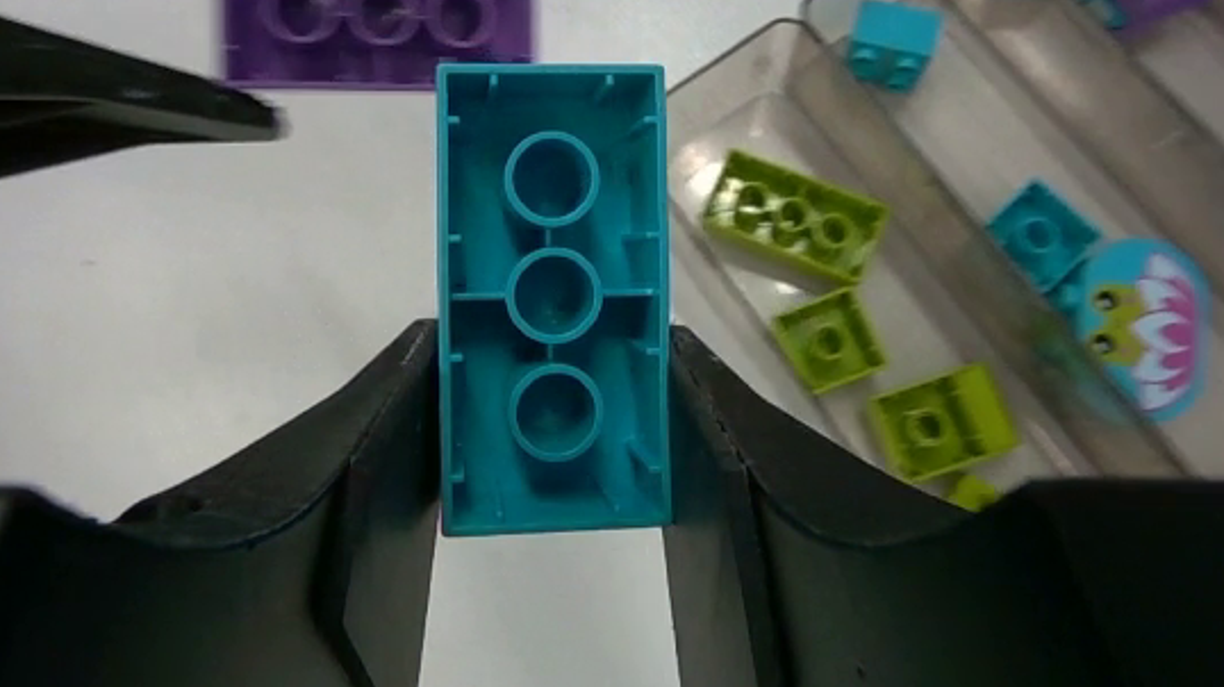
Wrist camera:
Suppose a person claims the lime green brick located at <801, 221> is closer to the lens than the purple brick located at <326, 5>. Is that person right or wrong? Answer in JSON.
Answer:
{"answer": "wrong"}
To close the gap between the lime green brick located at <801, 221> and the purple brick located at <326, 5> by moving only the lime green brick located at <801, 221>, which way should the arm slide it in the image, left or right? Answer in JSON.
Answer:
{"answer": "left"}
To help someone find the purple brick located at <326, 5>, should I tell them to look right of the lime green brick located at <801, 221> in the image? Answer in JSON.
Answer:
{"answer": "no"}
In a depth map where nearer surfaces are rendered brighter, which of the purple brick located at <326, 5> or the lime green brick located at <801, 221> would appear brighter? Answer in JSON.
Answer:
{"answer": "the purple brick"}
